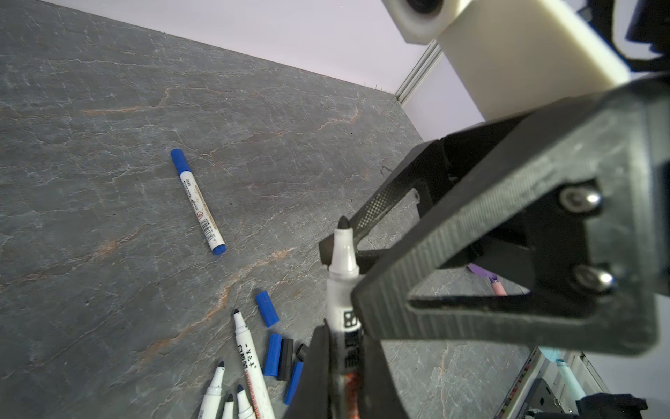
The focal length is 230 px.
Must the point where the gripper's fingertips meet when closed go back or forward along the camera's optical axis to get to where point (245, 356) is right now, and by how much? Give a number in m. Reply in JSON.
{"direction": "forward", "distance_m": 0.126}

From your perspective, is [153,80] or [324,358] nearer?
[324,358]

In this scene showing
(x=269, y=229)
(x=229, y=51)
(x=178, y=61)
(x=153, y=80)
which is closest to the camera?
(x=269, y=229)

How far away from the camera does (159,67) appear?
1.170ft

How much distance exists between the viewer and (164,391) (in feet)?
0.63

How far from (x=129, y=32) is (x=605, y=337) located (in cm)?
57.0

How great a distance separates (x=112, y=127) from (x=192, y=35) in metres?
0.25

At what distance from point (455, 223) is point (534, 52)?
0.197 ft

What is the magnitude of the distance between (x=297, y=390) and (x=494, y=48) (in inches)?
4.77

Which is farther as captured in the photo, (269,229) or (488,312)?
(269,229)

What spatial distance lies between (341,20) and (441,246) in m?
0.61

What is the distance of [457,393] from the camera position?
1.063 feet

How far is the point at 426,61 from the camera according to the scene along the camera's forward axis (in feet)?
2.36

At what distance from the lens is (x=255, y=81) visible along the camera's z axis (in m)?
0.45

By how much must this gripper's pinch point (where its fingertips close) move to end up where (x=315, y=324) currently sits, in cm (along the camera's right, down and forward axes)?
(-2.8, 8.0, 18.5)

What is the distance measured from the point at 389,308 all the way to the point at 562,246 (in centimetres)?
5.1

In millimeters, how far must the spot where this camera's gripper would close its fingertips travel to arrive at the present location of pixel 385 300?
41

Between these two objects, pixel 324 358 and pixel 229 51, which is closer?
pixel 324 358

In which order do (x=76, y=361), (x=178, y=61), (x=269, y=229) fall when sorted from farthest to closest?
(x=178, y=61)
(x=269, y=229)
(x=76, y=361)

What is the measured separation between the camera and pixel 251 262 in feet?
0.91

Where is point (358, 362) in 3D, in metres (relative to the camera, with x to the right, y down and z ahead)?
(0.007, 0.053, 0.086)

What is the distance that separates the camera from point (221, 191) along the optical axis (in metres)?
0.30

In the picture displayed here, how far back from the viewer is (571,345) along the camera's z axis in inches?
2.51

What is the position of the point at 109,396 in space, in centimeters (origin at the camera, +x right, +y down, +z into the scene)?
(-17.4, 13.5, 17.8)

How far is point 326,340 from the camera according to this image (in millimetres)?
82

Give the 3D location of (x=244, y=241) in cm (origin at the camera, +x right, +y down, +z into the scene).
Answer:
(-11.6, 4.0, 28.7)

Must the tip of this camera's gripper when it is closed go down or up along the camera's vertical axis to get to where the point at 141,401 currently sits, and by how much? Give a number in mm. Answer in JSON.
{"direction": "down", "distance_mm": 92}
